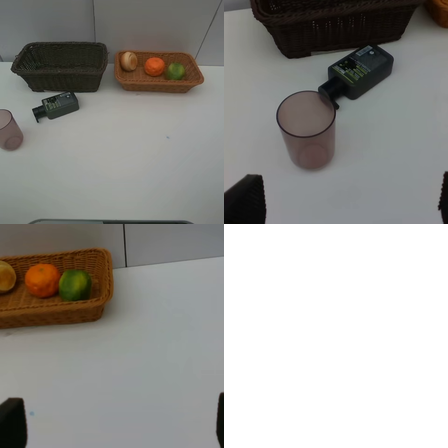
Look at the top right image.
Please report the distance between the fingertips and the cup at x=306, y=130. Give it in centimetres. Roughly is fine. 27
